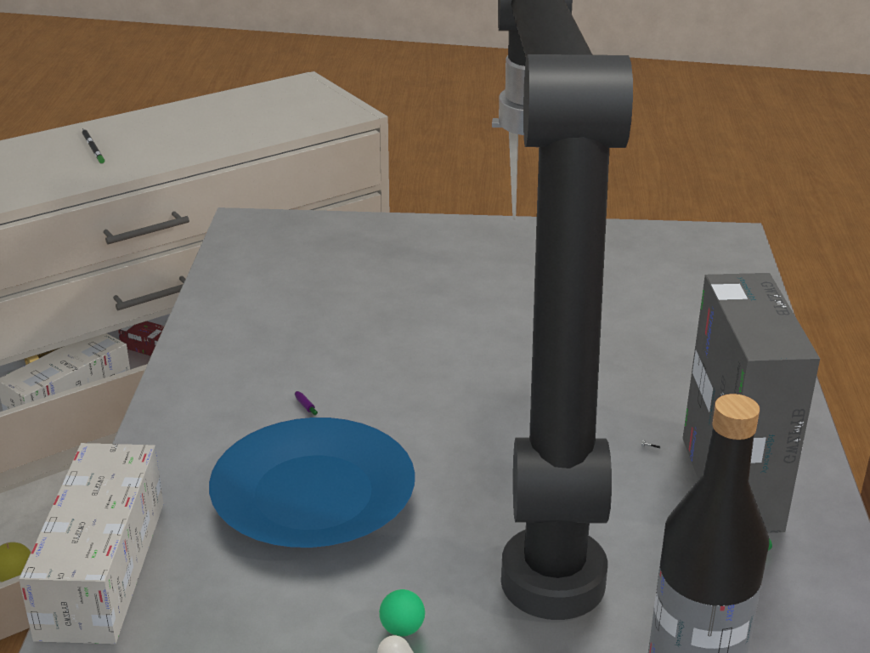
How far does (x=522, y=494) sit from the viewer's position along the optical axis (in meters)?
1.045

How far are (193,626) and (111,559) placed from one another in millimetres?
97

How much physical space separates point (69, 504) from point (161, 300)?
3.024 ft

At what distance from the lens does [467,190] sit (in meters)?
3.241

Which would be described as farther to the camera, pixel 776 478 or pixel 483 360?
pixel 483 360

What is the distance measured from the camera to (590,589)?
1096 mm

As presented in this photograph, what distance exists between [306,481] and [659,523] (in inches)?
13.87

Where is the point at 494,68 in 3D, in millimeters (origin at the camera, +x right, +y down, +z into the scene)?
(191, -822, 4000)

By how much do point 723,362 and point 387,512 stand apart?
0.348m

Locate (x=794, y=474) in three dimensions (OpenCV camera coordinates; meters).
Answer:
(0.335, 0.137, 1.169)

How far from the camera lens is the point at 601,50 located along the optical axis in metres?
4.101

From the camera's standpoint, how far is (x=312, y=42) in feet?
13.788

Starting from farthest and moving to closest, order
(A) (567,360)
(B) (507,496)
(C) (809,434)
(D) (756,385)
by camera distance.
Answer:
(C) (809,434)
(B) (507,496)
(D) (756,385)
(A) (567,360)

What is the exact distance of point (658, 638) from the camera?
96.7 centimetres

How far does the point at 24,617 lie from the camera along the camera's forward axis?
1.890m

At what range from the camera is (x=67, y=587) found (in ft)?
3.432

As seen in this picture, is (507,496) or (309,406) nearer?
(507,496)
